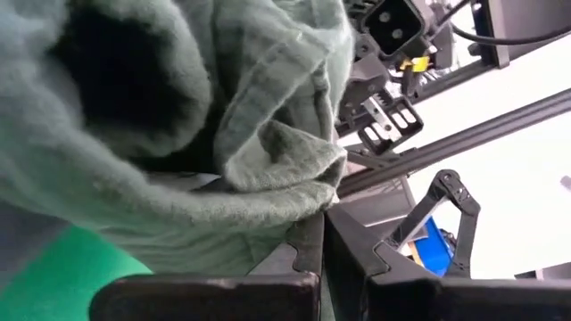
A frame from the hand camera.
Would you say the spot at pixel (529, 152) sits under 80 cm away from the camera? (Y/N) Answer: N.
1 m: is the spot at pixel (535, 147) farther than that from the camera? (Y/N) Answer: Y.
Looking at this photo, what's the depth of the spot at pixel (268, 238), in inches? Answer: Close to 4.2 in.
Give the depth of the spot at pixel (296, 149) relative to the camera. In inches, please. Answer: The camera is 4.0 in from the spot at pixel (296, 149).
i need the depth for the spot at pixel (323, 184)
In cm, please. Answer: I'd say 10.0 cm.
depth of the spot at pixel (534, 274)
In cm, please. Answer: Maybe 212.8 cm.
